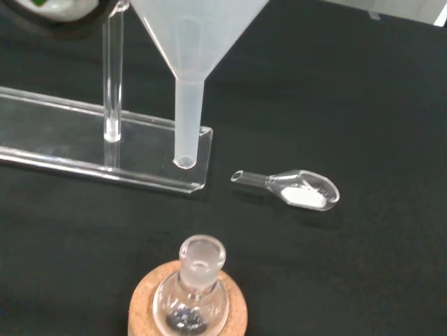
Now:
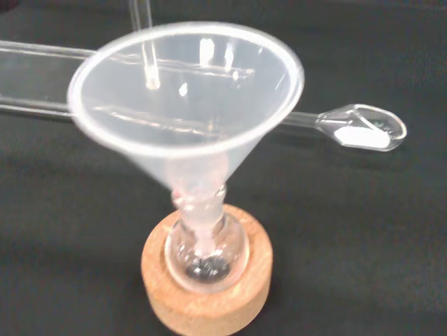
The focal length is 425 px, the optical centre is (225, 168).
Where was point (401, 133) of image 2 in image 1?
[335, 196]
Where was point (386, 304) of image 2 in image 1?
out of view
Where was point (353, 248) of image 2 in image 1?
[304, 299]
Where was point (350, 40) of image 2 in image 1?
[285, 105]
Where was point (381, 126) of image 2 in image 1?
[319, 189]
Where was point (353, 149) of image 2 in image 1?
[297, 208]
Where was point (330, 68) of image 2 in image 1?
[271, 130]
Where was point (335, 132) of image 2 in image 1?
[282, 192]
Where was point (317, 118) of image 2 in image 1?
[267, 179]
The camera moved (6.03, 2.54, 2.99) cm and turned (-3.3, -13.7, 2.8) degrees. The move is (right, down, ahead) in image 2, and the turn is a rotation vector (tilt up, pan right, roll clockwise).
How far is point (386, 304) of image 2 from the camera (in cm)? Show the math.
Match in image 1: out of view, so can't triangulate
Depth ≈ 26.7 cm
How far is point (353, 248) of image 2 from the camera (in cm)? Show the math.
Match in image 1: (304, 299)
Lens distortion: small
With the camera's turn undone = (304, 299) rotated by (3.3, 13.7, -2.8) degrees = (420, 275)
Disparity in x = 420 - 353 = 67 px
Pixels from centre = 420 - 225 = 195 px
Depth = (focal length * move right - pixels from centre * move ahead) / disparity = (425 * 6.03 - 195 * 2.99) / 67 = (2562.75 - 583.05) / 67 = 1979.7 / 67 = 29.5 cm
